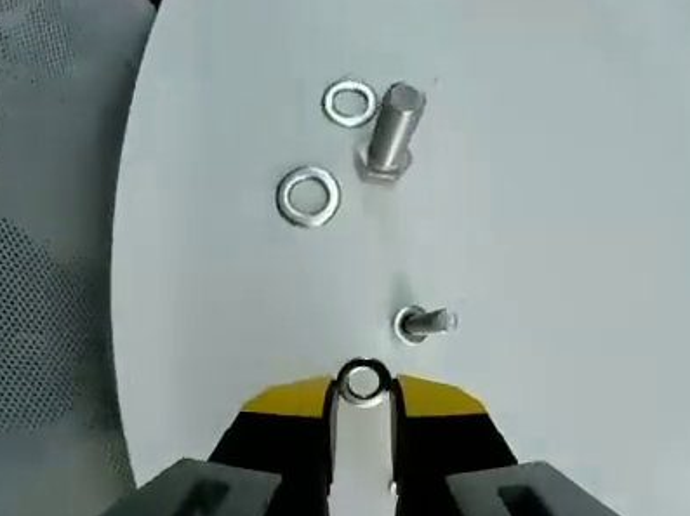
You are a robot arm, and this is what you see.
To fit around the small silver washer at (306, 174), the fingers should spread 3.6 cm.
Along the camera's viewing axis, the small silver washer at (306, 174) is 21.2 cm out.
